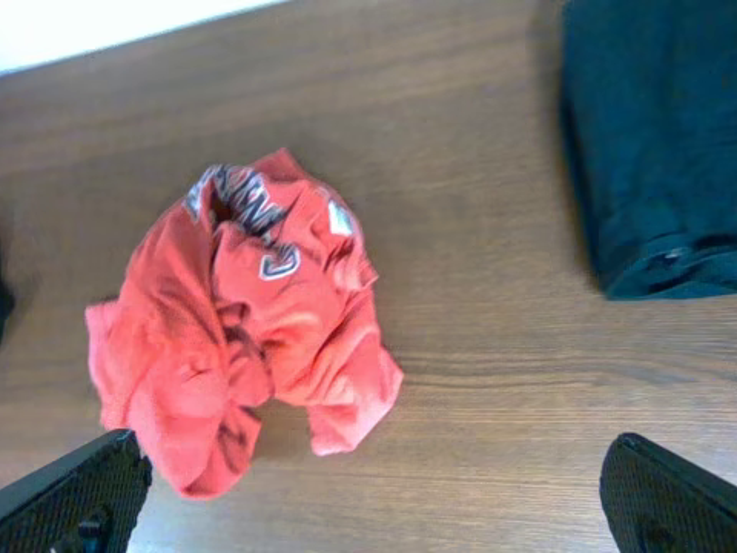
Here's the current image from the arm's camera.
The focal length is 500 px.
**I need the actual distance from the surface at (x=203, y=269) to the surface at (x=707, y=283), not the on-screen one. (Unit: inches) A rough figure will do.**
15 in

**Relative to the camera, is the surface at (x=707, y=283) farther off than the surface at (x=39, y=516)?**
yes

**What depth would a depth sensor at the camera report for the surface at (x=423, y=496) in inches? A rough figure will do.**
16 in

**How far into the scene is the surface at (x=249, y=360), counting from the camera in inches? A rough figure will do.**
16 in

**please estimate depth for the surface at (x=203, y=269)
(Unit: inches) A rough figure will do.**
16 in

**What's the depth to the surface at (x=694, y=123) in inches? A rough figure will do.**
14 in

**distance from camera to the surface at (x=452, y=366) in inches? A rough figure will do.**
16 in

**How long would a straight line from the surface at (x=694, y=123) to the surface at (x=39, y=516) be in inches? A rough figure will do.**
17 in

